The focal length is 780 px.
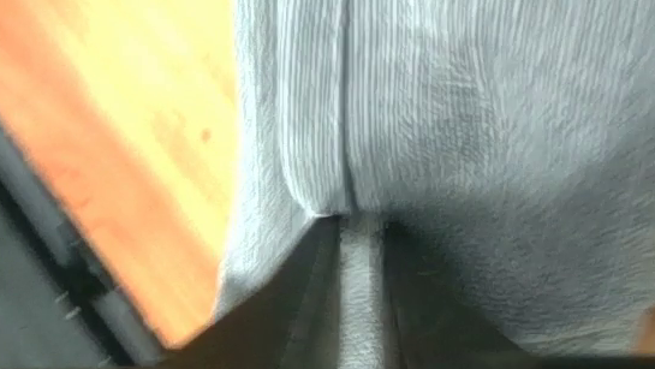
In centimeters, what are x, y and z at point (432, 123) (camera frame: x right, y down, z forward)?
(1.7, -1.0, 12.7)

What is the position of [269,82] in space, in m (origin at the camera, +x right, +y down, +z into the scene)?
(-0.011, -0.020, 0.148)

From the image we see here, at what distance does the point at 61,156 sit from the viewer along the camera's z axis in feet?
0.80

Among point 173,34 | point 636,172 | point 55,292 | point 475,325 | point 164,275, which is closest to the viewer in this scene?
point 475,325

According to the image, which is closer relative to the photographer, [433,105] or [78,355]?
[433,105]

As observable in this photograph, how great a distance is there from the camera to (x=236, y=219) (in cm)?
17.9

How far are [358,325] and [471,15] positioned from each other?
6.3cm

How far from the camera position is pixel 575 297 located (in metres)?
0.13

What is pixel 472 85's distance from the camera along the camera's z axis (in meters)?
0.12

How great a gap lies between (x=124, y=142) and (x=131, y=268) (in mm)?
46

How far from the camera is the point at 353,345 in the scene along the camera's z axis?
14.9 centimetres

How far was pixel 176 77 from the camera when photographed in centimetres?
19.2

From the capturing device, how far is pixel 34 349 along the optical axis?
0.31 m

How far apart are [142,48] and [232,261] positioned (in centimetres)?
5.8

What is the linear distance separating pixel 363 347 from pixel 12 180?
0.601 ft

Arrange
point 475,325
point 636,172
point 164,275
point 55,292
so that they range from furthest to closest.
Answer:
point 55,292 > point 164,275 > point 636,172 > point 475,325

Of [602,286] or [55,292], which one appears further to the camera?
[55,292]

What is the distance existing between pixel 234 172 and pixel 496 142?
0.09 meters

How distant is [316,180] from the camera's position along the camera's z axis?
14.5 centimetres

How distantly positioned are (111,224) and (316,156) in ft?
0.39

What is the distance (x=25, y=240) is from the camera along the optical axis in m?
0.28

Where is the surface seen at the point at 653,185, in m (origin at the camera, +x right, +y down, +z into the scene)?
(0.049, 0.000, 0.115)

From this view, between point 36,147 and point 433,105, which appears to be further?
point 36,147
